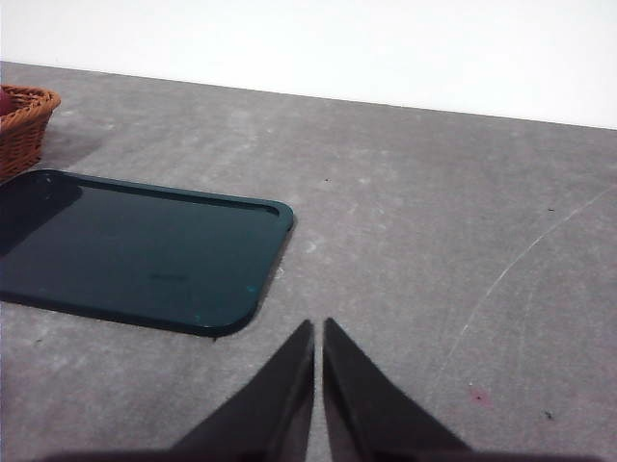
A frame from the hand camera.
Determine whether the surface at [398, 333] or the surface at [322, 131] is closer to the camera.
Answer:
The surface at [398, 333].
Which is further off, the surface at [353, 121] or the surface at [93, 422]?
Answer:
The surface at [353, 121].
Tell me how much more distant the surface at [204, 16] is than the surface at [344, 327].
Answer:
399 millimetres.
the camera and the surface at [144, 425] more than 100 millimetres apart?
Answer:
Yes.
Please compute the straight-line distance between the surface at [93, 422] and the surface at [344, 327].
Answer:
150 millimetres.
